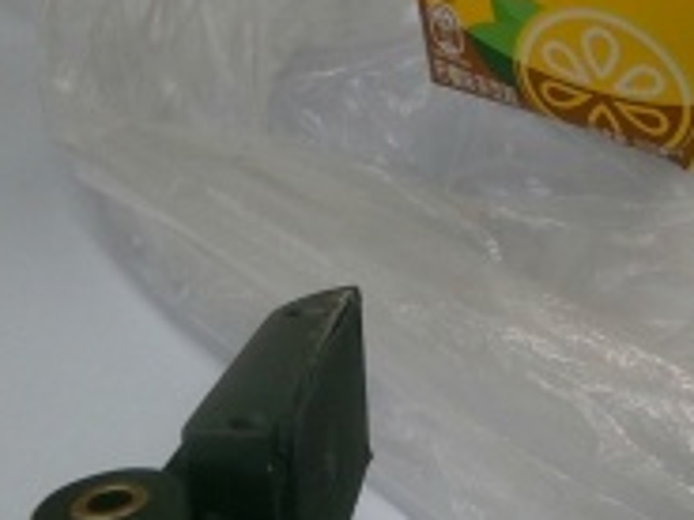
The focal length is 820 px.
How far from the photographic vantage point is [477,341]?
17.8cm

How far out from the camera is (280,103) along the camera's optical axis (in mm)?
246

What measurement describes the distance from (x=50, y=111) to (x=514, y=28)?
165mm

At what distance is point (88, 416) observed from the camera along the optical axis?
208 mm

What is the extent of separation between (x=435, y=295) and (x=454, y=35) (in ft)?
0.190

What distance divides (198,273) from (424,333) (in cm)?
6.7

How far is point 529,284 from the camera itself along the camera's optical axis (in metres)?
0.180

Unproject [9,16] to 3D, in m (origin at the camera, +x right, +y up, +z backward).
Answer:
(-0.113, 0.083, -0.321)

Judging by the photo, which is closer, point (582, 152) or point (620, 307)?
point (620, 307)

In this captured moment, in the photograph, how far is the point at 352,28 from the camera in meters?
0.251

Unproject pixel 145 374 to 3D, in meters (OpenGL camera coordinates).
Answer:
(-0.047, -0.028, -0.209)

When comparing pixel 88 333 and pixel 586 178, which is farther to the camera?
pixel 88 333

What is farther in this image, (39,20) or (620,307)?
(39,20)

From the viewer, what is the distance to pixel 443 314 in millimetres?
185

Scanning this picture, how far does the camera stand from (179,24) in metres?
0.283

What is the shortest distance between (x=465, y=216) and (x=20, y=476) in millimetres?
120

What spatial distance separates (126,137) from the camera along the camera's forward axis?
260 millimetres

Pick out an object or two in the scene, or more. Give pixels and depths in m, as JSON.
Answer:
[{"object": "bag", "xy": [575, 367], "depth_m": 0.165}]
